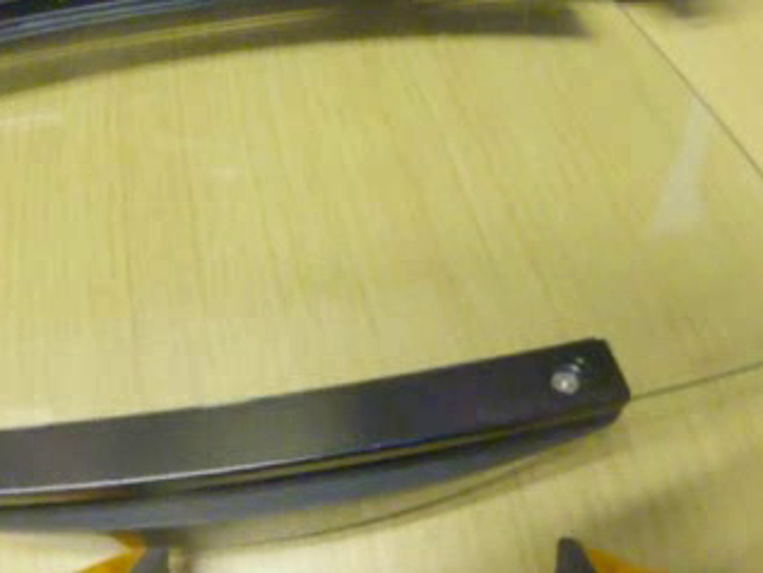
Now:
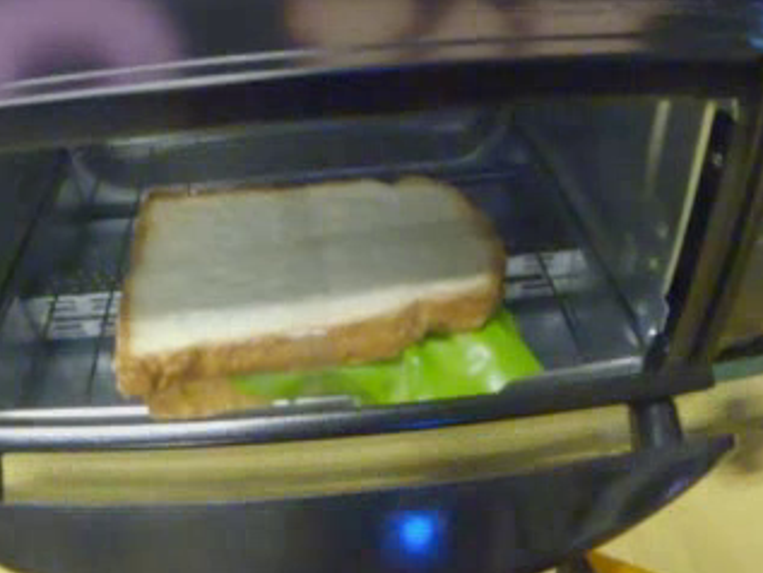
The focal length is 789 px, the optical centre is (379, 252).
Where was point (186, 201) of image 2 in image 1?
out of view
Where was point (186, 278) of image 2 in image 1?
out of view
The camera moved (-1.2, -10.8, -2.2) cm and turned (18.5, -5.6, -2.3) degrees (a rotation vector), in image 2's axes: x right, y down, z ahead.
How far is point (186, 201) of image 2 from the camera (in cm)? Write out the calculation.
Same point in image 1: out of view, so can't triangulate
Depth ≈ 27.5 cm
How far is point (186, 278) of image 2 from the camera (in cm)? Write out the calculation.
Same point in image 1: out of view, so can't triangulate
Depth ≈ 23.4 cm
